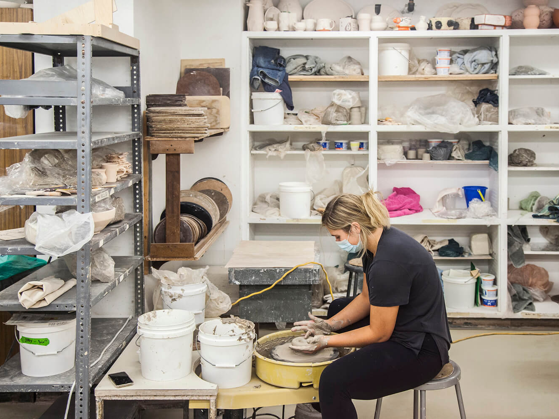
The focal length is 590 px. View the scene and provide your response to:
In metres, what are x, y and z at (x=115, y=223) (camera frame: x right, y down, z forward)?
(-0.83, 0.07, 3.02)

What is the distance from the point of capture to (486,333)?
4641mm

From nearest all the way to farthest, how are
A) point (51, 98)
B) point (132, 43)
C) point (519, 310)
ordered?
point (51, 98)
point (132, 43)
point (519, 310)

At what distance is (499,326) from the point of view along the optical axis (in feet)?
15.7

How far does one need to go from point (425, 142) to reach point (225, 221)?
1807 millimetres

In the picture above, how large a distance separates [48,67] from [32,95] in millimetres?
694

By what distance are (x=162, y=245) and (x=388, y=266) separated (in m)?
1.51

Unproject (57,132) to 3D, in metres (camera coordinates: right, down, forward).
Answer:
(-1.14, -0.39, 3.05)

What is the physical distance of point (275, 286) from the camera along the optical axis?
322cm

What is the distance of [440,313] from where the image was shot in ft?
8.24

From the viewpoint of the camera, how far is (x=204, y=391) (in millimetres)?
2458

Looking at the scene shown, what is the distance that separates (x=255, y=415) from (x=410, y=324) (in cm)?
111

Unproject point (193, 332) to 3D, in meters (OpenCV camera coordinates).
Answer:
(-0.47, 0.68, 3.28)

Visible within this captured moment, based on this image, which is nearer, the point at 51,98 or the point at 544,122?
the point at 51,98

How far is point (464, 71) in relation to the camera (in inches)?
189

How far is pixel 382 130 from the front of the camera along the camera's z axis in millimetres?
4742

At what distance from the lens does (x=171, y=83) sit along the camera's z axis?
14.4 ft

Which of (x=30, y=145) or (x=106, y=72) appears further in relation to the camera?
(x=106, y=72)

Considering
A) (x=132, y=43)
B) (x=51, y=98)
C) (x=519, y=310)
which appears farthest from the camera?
(x=519, y=310)

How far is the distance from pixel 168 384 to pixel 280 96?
2.77 m

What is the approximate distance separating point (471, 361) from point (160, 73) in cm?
290

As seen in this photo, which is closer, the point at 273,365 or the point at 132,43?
the point at 273,365

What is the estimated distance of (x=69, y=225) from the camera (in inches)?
96.3
